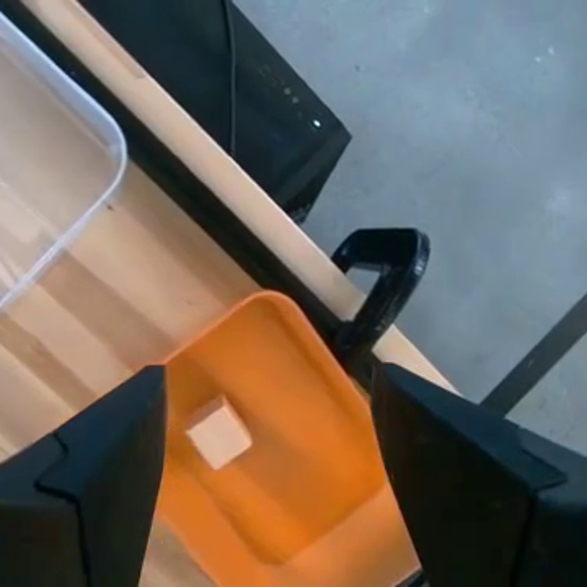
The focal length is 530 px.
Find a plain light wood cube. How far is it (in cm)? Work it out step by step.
Pixel: (217, 432)
Endpoints: (201, 410), (235, 458)
Size in pixels = sqrt((235 - 201)^2 + (458 - 410)^2) = 59 px
Real size: about 3.7 cm
Depth = focal length * real size / size in pixels = 530 * 3.7 / 59 = 33.2 cm
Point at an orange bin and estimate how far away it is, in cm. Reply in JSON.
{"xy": [282, 519], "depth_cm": 36.3}
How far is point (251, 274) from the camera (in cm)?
34.3
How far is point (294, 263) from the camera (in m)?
0.340
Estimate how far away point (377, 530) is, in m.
0.371
